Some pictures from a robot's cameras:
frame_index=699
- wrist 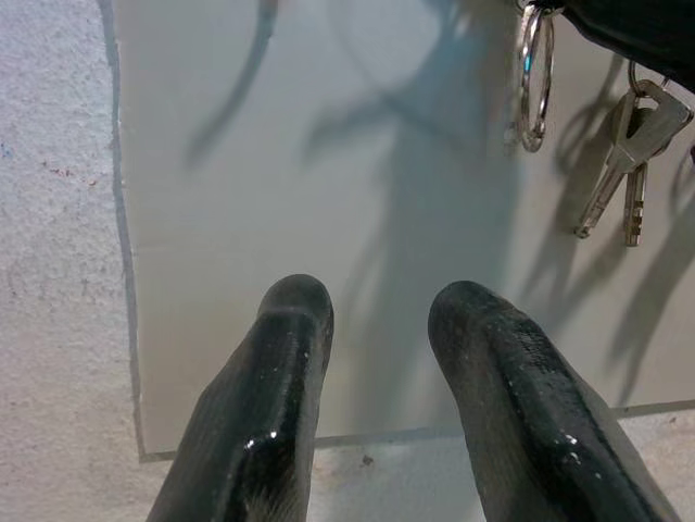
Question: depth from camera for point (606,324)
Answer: Around 21.4 centimeters

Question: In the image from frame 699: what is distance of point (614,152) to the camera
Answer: Around 17.3 centimeters

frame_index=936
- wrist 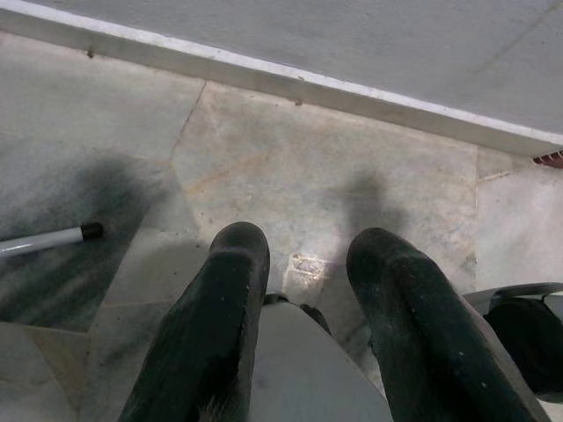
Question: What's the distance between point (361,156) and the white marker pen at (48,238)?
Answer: Around 58.1 centimeters

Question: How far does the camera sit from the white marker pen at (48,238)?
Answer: Around 60.3 centimeters

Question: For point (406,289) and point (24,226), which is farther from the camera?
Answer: Point (24,226)

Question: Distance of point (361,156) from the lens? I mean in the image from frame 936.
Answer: Around 71.4 centimeters

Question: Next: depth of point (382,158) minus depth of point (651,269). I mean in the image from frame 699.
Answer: Around -4.6 centimeters

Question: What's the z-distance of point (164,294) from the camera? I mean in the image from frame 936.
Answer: Around 65.5 centimeters

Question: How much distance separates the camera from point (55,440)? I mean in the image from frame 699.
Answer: Around 17.6 centimeters

